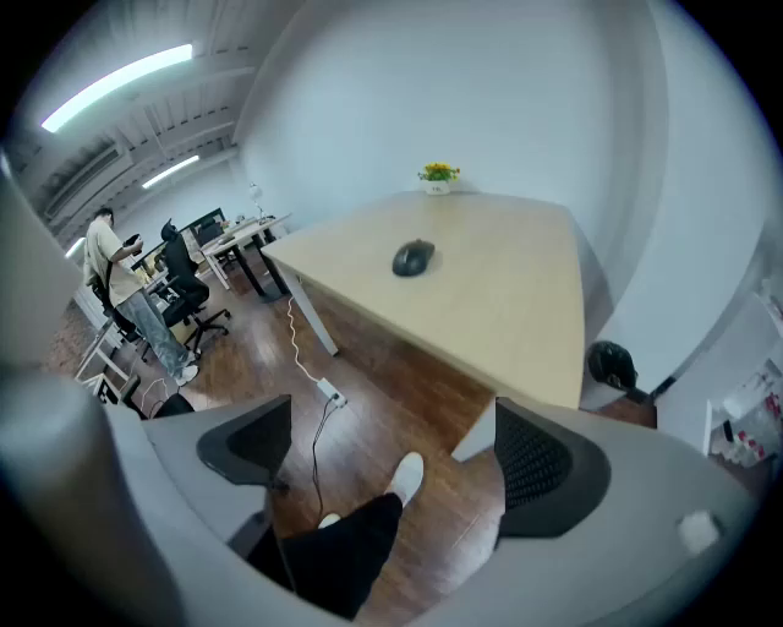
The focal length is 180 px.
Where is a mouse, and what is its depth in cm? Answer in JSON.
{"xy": [411, 260], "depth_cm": 28.8}
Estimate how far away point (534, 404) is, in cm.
13.0
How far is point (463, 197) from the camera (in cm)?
77.5
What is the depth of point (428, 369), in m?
0.996
